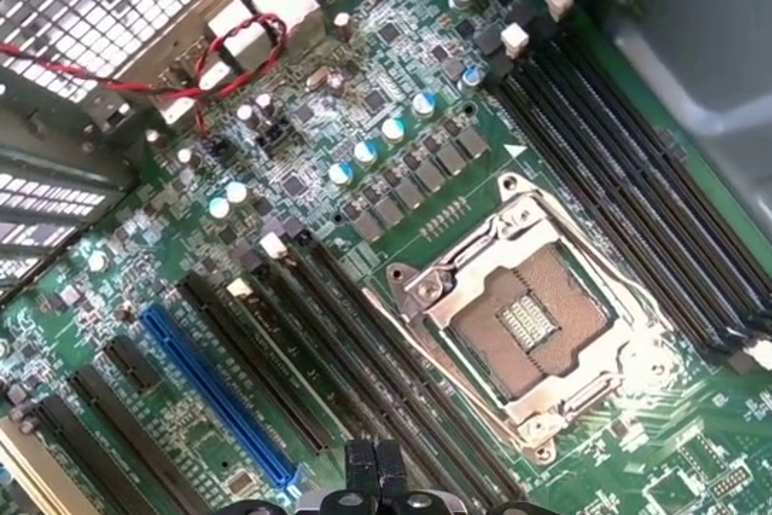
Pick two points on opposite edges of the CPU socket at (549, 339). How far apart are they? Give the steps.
True size ≈ 8.3 cm
Edge pixels: (458, 245), (605, 397)
Apparent size = √((605 - 458)² + (397 - 245)²) = 211 px
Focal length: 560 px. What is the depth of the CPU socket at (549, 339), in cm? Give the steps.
Depth = focal length × true size / apparent size = 560 × 8.3 / 211 = 22.0 cm
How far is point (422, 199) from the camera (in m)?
0.221
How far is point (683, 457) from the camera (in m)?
0.222
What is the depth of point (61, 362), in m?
0.239
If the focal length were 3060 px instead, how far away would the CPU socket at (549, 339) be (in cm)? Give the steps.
Depth = focal length × true size / apparent size = 3060 × 8.3 / 211 = 120.4 cm
